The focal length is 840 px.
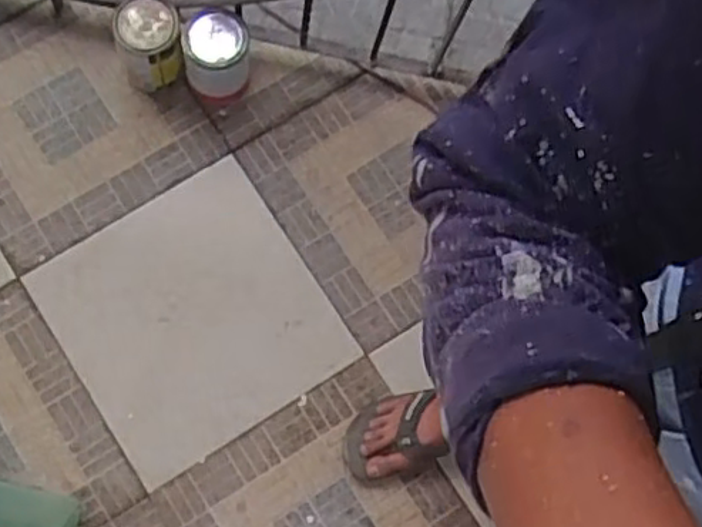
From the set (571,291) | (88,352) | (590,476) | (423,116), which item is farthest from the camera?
(423,116)

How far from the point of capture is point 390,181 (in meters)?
1.37

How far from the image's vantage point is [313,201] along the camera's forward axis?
4.412 feet

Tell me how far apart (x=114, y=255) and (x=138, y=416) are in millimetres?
251

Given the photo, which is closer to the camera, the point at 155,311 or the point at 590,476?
the point at 590,476

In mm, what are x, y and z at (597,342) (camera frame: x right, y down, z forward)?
(80, 26, 286)

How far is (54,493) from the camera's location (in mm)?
1190

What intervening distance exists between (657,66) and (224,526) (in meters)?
1.07

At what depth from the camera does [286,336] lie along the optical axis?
1.29 metres

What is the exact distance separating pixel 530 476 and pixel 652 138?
113mm

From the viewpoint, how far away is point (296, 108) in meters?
1.36

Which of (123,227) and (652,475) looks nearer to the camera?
(652,475)

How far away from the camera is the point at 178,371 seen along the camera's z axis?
4.117 feet

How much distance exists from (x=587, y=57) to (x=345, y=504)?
3.394 feet

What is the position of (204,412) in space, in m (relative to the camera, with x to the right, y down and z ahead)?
(-0.222, 0.225, 1.246)

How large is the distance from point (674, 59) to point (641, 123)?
0.02 metres

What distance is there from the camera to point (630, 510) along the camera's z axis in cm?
23.9

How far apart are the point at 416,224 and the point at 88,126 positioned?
21.72 inches

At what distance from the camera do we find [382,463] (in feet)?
4.06

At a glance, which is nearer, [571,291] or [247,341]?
[571,291]

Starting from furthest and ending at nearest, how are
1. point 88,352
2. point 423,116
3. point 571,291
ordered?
point 423,116 → point 88,352 → point 571,291

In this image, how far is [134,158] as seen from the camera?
1327mm

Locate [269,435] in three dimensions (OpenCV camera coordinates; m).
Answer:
(-0.123, 0.258, 1.248)
